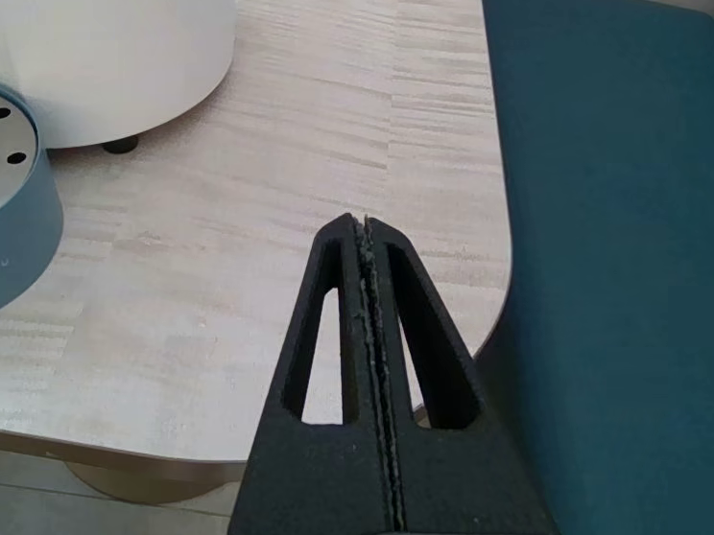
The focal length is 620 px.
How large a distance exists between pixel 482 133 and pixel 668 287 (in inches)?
18.85

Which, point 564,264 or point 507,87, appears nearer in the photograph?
point 564,264

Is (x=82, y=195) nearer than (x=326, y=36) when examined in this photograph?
Yes

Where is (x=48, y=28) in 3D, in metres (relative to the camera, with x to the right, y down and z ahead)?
(-0.137, -0.107, 0.260)

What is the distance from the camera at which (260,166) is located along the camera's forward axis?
343 mm

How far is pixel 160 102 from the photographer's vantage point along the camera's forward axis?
0.320 m

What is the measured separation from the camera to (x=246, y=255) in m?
0.301

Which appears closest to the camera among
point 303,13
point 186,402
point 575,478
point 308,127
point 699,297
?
point 186,402

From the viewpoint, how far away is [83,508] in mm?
925

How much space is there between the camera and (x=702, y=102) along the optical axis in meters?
1.036

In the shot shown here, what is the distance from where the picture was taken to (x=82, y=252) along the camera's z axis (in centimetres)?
28.6

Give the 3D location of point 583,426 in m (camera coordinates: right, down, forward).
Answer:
(0.221, 0.156, 0.624)

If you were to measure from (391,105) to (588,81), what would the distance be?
0.759 m

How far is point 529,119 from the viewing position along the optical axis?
954 mm

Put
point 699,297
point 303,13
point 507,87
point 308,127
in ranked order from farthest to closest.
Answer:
1. point 507,87
2. point 699,297
3. point 303,13
4. point 308,127

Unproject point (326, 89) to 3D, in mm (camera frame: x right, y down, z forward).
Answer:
(-21, -116, 400)

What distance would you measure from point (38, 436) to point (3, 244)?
0.080 meters

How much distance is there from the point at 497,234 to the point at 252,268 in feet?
0.450

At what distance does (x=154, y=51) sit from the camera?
29.8cm

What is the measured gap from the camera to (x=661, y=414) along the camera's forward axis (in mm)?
646

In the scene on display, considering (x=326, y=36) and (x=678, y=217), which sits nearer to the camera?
(x=326, y=36)

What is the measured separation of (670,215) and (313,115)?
2.113ft

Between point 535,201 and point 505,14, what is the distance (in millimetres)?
504
